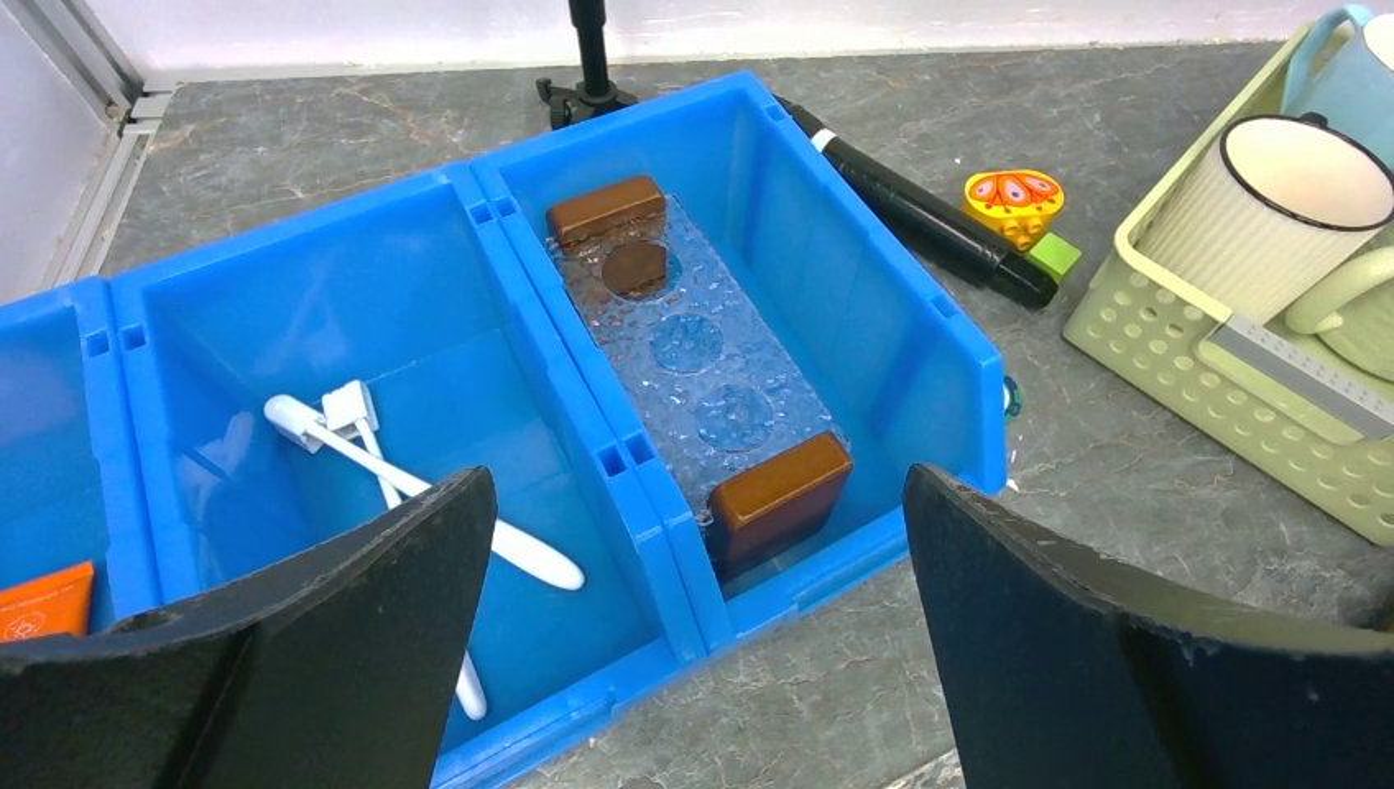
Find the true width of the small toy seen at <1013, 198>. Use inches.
2.1 in.
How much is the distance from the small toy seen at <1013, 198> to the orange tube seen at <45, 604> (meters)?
0.542 m.
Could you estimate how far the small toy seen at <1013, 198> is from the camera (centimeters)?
43.9 cm.
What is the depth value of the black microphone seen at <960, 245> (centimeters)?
42.7 cm.
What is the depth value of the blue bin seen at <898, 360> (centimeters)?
32.9 cm.
